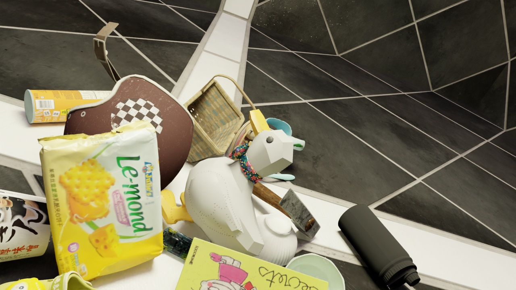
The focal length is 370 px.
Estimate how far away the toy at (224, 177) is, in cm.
67.5
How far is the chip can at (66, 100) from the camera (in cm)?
89.0
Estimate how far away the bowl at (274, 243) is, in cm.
75.6
